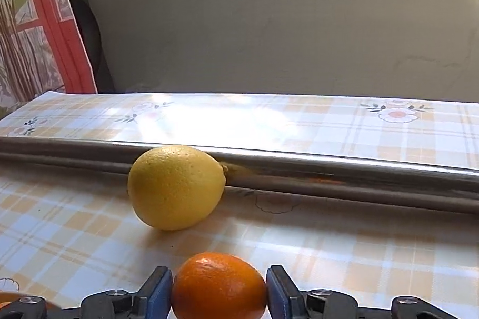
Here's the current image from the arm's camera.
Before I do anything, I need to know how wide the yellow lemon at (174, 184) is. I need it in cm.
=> 6.2cm.
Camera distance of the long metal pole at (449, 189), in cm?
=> 21.0cm.
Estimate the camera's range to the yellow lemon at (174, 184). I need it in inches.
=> 9.3in.
